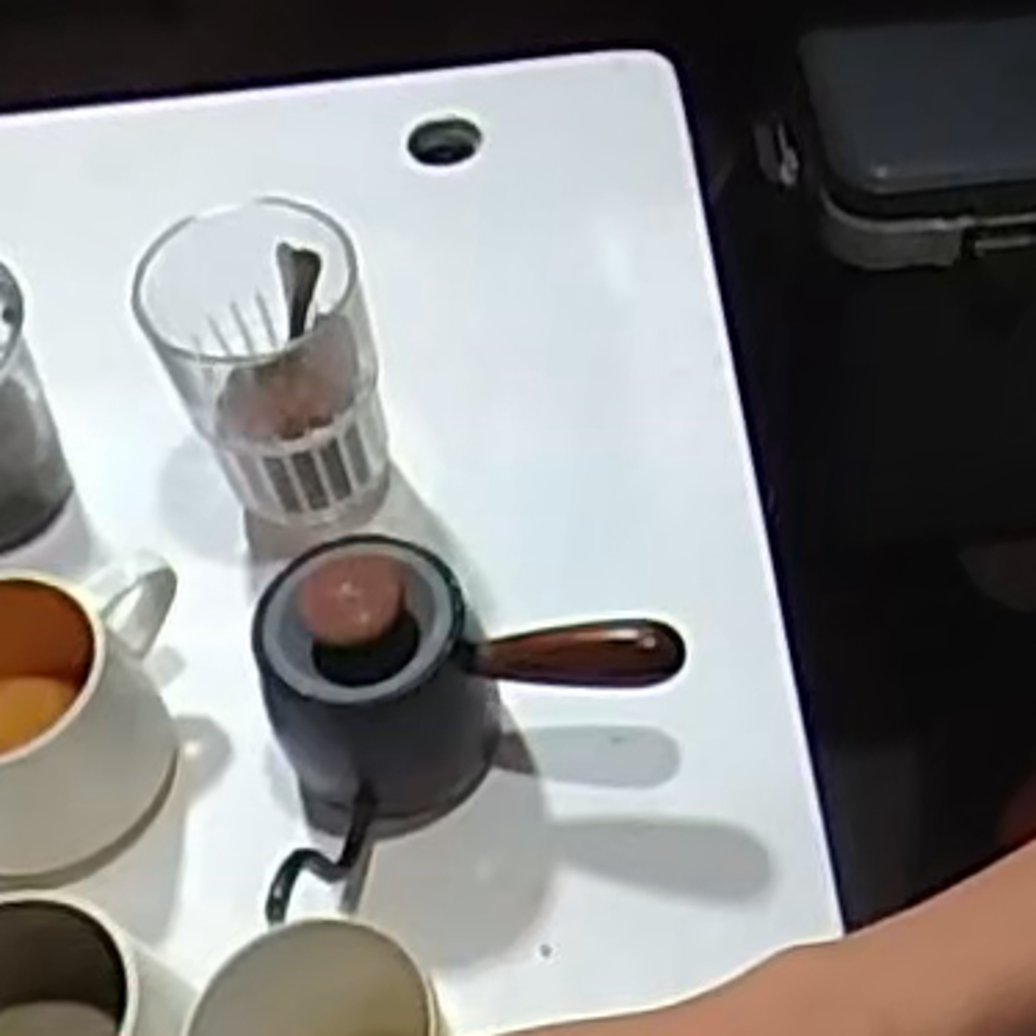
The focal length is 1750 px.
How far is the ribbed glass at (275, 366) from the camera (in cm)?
66.5
